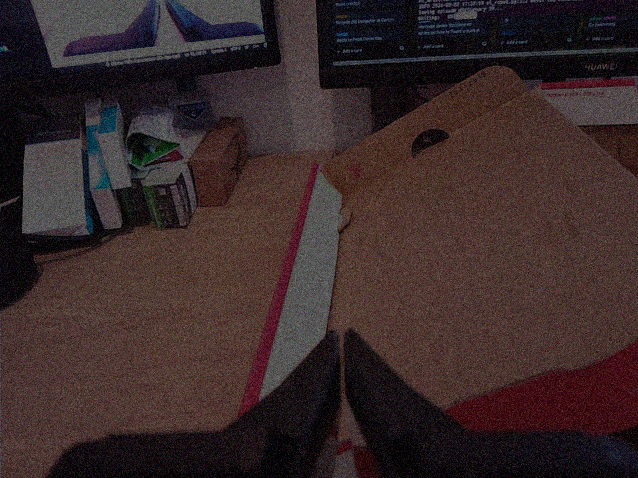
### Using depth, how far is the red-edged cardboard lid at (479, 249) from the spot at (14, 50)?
Approximately 457 mm.

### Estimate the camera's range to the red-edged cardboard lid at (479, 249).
Approximately 272 mm.

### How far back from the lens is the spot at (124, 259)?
Approximately 416 mm.

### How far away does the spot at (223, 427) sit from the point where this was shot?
Approximately 260 mm.

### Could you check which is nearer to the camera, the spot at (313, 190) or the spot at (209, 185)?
The spot at (313, 190).

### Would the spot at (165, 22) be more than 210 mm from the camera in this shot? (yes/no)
Yes.

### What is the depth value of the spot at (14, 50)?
Approximately 424 mm.

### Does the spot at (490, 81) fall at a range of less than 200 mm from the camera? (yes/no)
No.

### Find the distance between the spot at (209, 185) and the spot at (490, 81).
Approximately 302 mm.

